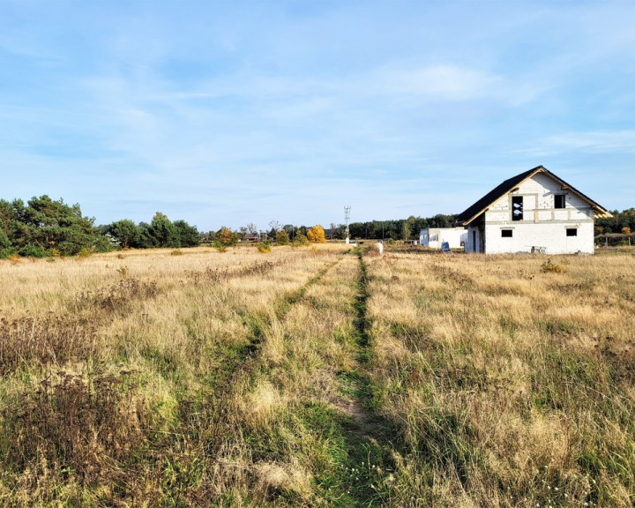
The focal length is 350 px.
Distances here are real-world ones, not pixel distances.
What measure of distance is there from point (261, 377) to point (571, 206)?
32.9 m

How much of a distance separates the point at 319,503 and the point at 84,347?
445cm

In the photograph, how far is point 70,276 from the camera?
1462cm

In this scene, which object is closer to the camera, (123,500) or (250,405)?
(123,500)

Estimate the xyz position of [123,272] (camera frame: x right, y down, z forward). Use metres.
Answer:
(-8.30, 0.81, 14.88)

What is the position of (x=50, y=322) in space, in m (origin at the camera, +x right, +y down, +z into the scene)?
(-5.21, 1.34, 6.78)

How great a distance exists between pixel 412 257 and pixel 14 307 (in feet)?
81.6

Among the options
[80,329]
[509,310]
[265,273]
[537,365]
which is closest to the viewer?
[537,365]

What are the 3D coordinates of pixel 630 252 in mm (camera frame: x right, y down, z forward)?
(26357, -112, 29266)

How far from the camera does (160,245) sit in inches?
2621

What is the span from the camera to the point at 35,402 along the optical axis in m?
3.53

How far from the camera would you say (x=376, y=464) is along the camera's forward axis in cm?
311

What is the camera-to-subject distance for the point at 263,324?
7348 mm

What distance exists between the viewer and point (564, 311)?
751cm

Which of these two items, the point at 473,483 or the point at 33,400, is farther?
the point at 33,400

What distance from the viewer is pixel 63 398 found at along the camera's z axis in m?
3.42

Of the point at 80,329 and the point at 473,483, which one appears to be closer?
the point at 473,483

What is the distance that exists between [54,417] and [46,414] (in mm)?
178

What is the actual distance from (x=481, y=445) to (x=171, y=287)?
1098cm

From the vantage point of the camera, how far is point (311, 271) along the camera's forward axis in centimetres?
1827

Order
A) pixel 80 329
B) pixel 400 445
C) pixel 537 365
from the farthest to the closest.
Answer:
pixel 80 329 > pixel 537 365 > pixel 400 445

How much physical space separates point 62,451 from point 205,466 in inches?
54.9

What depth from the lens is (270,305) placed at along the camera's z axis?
8.73 metres
